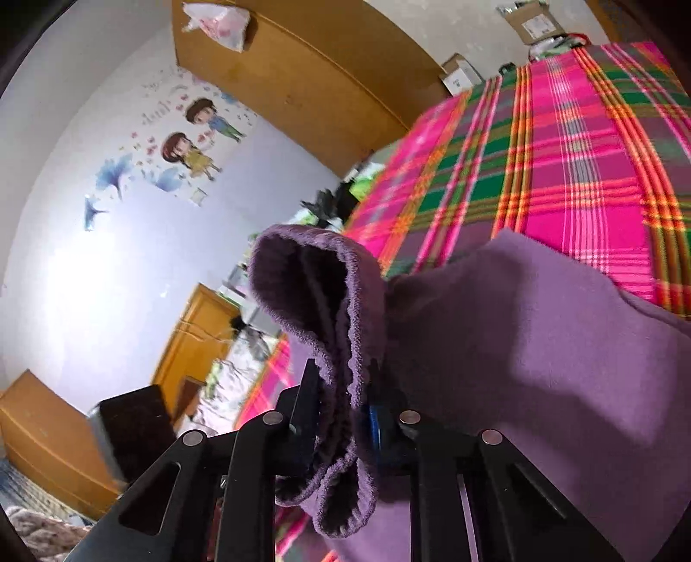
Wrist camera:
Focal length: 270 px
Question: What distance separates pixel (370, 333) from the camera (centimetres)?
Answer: 9.2 cm

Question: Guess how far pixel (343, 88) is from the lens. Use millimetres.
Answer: 865 mm

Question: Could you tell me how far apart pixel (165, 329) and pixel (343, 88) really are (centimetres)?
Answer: 163.8 cm

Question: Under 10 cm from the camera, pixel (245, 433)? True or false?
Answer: true

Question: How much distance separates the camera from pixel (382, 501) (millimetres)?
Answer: 122 mm

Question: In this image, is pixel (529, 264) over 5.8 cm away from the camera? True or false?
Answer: true

